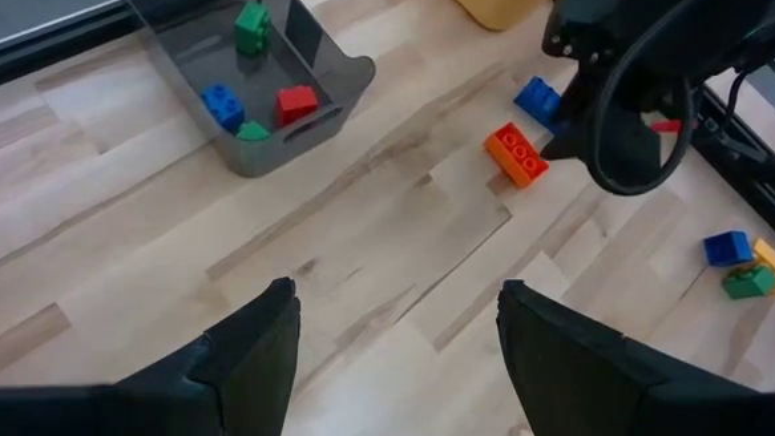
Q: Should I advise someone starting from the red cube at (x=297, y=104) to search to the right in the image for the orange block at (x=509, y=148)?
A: Yes
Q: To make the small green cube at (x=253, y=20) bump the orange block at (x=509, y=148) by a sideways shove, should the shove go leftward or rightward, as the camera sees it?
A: Rightward
